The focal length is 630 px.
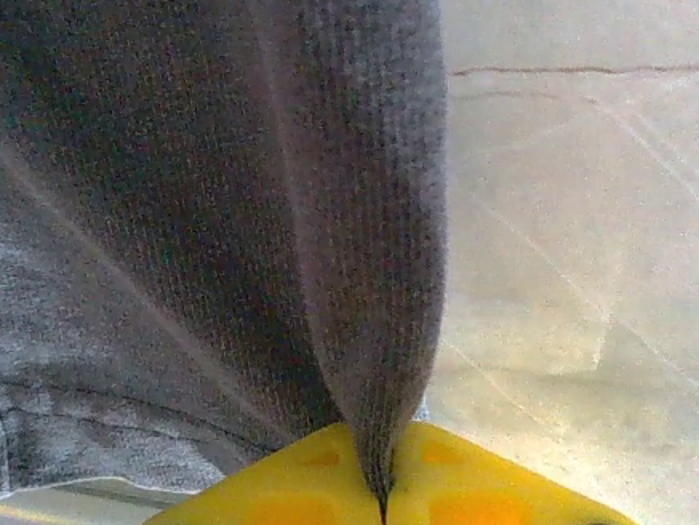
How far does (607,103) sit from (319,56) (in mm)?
31

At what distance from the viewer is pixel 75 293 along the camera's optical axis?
0.350 feet

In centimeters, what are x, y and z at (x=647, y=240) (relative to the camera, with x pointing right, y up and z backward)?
(3.5, 0.3, -7.3)

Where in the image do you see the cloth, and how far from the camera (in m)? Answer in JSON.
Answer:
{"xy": [187, 157], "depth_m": 0.085}

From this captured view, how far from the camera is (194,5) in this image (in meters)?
0.074

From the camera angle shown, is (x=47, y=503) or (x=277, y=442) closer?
(x=277, y=442)

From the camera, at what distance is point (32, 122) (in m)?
0.087

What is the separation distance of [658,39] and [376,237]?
0.037m

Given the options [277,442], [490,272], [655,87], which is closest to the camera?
[655,87]

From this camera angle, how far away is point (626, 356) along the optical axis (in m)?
0.084

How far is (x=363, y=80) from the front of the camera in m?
0.066

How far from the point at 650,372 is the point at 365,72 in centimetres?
5.5

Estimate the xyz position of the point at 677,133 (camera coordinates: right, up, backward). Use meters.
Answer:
(0.035, 0.014, -0.065)

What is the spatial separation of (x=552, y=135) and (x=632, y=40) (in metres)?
0.013

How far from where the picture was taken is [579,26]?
0.062m

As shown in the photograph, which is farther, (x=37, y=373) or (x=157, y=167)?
(x=37, y=373)

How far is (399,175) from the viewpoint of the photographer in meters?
0.071

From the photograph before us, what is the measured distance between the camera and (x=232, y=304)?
0.094 metres
